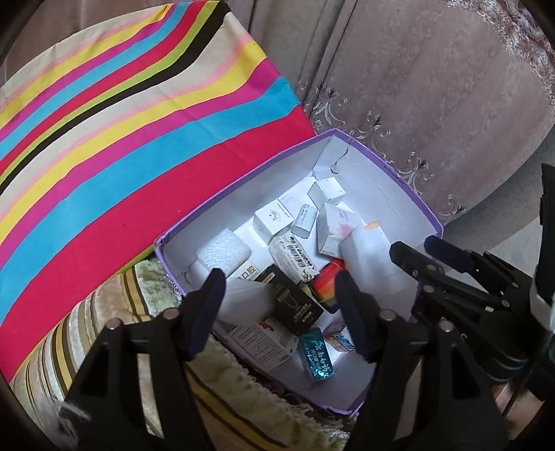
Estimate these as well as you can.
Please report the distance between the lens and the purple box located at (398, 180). approximately 29.2 centimetres
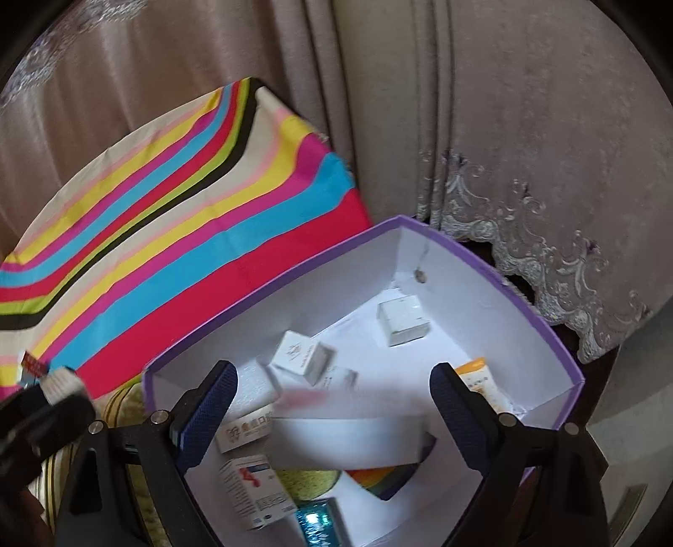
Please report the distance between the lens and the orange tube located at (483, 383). approximately 21.6 centimetres
